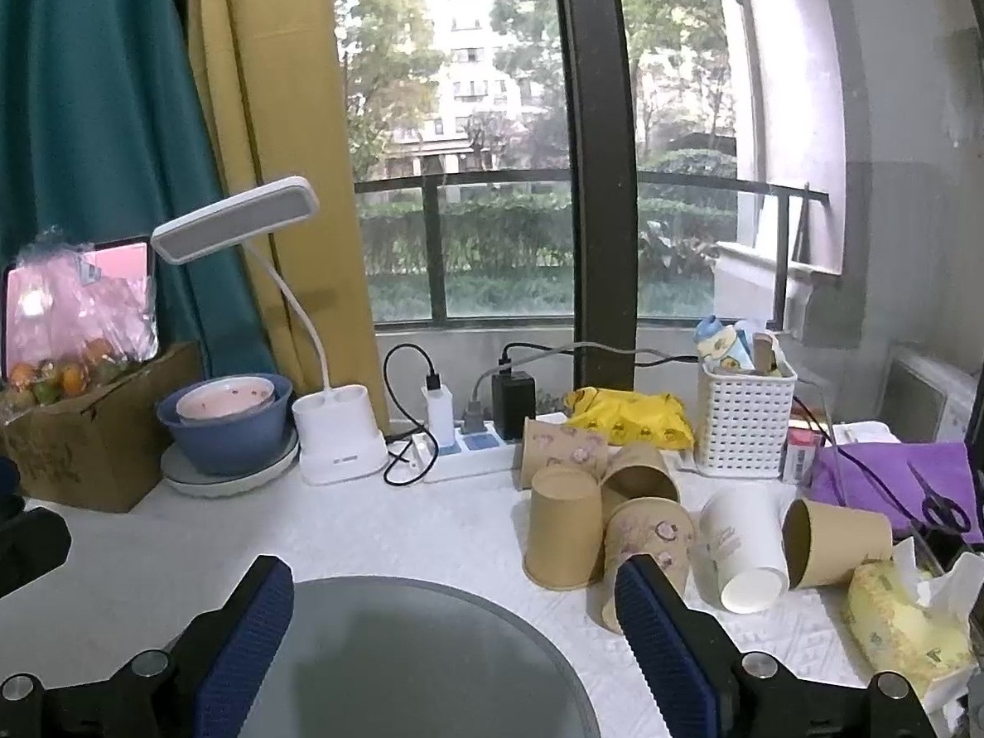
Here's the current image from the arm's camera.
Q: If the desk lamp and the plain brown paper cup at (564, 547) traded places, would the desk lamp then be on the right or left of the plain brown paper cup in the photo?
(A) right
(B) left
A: A
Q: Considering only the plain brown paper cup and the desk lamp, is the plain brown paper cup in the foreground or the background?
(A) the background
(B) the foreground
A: B
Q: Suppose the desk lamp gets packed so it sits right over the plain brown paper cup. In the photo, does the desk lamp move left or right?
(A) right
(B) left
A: A
